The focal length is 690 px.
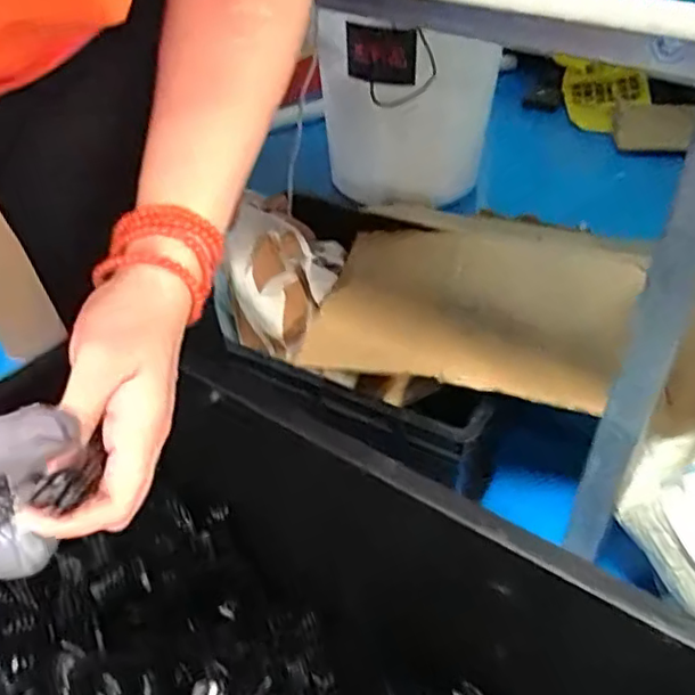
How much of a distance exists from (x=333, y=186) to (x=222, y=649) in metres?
1.367

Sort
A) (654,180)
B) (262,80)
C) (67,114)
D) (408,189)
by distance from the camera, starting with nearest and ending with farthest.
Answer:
(262,80)
(67,114)
(408,189)
(654,180)

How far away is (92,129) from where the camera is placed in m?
0.455

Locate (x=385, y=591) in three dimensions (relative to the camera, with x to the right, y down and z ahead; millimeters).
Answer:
(31, 201, 570)

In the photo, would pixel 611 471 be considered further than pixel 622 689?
Yes

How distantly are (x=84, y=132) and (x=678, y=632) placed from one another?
1.524 feet

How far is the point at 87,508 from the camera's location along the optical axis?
30.0 centimetres

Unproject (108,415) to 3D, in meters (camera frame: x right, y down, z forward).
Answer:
(-0.107, 0.030, 0.311)

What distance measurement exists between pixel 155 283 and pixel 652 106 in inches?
78.98

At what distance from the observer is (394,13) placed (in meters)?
0.445

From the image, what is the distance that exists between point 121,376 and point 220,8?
20.0 centimetres

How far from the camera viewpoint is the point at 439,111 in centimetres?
162.5

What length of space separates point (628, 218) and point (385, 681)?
1840 mm

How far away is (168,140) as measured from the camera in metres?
0.363

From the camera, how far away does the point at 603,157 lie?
2.047 m

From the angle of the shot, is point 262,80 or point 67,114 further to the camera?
point 67,114

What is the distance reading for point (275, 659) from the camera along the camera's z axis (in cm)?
56.2

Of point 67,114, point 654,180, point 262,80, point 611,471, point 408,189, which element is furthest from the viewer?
point 654,180

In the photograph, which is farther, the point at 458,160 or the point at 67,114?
the point at 458,160

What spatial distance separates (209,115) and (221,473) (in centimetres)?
35.3

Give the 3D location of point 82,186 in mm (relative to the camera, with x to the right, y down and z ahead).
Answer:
(-176, -107, 461)

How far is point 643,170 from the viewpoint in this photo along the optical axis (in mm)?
1974

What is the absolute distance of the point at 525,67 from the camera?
218.4 cm
